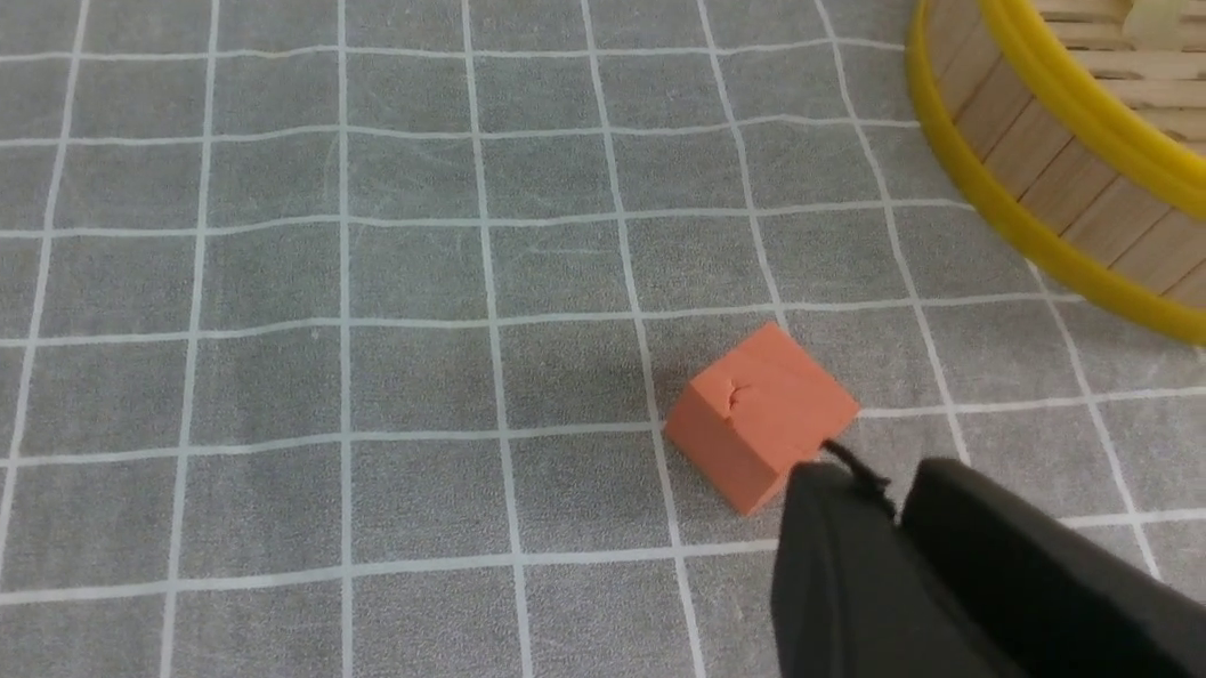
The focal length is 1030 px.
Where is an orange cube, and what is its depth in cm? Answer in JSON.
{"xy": [762, 414], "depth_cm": 28.3}
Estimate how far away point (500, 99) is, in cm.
38.1
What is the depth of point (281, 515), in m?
0.293
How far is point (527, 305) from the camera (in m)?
0.336
